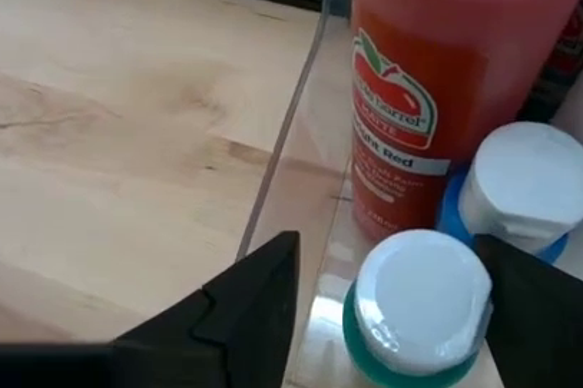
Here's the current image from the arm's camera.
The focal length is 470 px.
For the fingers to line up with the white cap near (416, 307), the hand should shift 0.3 cm to the right.
